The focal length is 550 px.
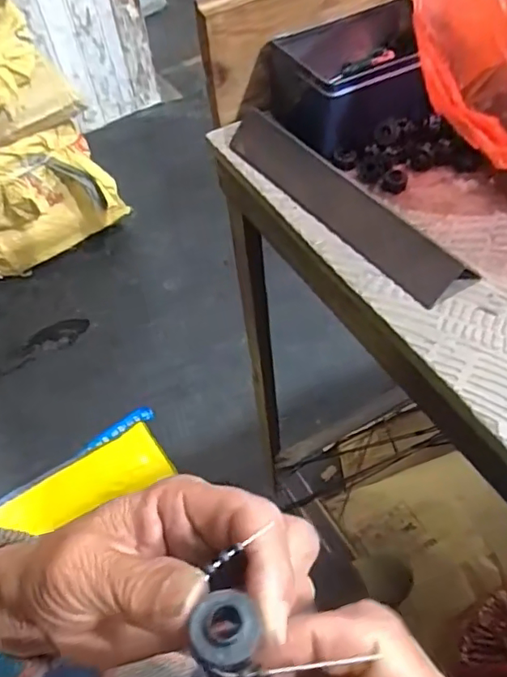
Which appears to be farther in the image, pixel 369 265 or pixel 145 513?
pixel 369 265

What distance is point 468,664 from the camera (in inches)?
31.24

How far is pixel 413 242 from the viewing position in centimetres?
38.8

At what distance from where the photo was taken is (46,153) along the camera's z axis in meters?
1.580

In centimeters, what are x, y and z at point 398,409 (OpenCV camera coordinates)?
(32.1, 15.9, 120.1)

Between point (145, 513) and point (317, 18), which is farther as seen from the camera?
point (317, 18)

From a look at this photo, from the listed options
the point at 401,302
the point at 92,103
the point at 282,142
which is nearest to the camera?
the point at 401,302

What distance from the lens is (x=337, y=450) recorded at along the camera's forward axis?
3.715 ft

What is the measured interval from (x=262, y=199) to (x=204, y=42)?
0.133 metres

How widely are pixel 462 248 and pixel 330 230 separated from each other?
3.80 inches

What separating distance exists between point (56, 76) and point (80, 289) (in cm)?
53.8

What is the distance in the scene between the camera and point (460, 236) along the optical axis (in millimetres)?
419

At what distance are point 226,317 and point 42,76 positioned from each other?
749 millimetres

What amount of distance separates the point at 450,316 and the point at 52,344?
1.340 meters

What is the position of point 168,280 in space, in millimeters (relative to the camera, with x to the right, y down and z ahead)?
(-248, -163, 1676)

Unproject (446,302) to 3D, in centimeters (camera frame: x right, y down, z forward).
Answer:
(13.1, -2.4, 37.7)

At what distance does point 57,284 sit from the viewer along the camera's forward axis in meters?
1.688

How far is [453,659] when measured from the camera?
31.73 inches

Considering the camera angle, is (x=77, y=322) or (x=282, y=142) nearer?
(x=282, y=142)

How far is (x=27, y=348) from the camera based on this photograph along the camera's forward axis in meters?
1.523

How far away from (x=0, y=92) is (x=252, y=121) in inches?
44.52

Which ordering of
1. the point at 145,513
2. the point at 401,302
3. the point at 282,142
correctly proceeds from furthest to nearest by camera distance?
the point at 282,142
the point at 401,302
the point at 145,513

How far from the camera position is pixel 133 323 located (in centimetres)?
155.7
